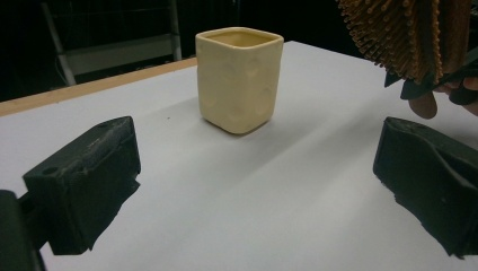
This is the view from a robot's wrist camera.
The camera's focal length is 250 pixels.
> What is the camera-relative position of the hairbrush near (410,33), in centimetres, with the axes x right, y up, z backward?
11.0, 6.5, -15.4
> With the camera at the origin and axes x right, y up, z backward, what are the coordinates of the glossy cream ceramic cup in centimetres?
0.1, 8.2, -24.0
